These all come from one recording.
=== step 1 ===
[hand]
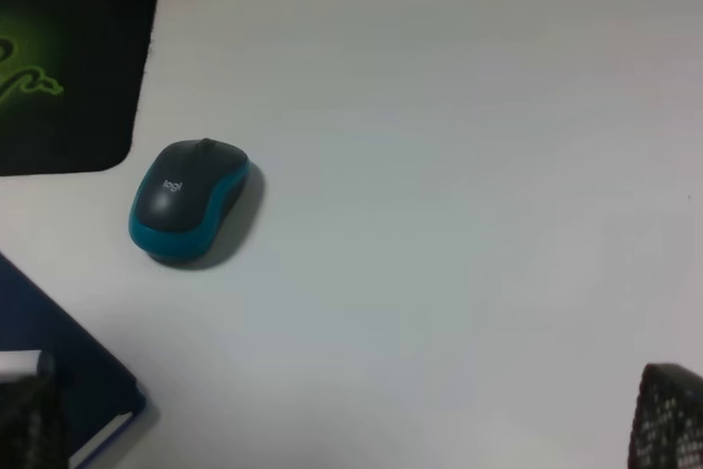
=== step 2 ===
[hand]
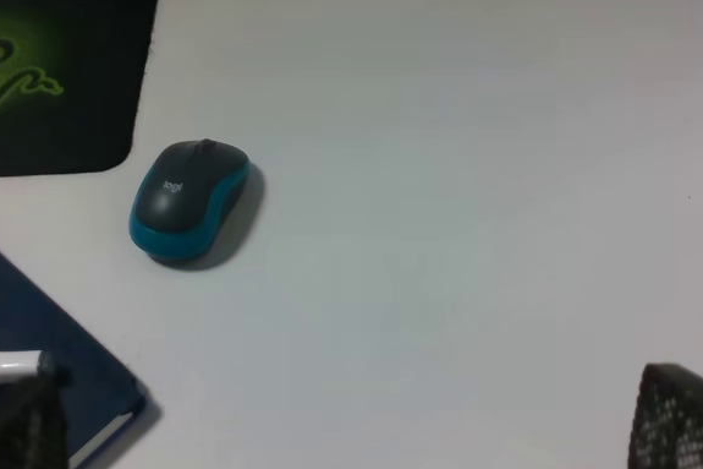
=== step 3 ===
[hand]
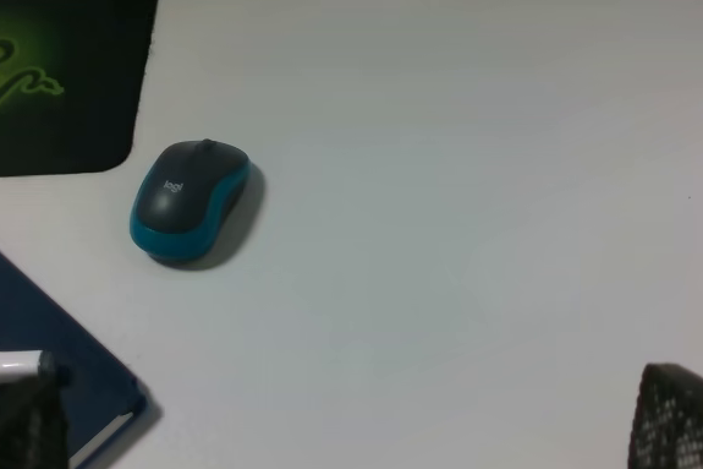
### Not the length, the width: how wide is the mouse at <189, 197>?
~54 mm

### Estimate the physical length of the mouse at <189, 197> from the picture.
~84 mm

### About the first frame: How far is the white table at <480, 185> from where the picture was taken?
~466 mm

